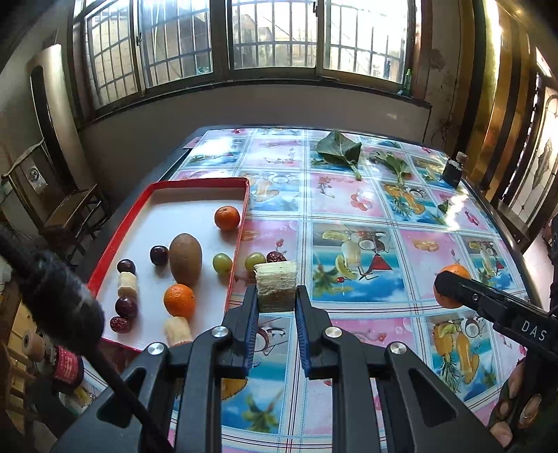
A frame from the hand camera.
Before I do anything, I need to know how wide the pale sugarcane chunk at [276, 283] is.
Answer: I'd put it at 2.1 centimeters.
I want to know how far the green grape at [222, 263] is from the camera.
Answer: Roughly 23.7 centimeters.
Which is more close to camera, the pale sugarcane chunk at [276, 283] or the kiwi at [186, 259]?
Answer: It's the pale sugarcane chunk.
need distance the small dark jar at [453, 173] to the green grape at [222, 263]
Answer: 55.8 centimeters
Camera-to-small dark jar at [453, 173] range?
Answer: It's about 38.4 centimeters away.
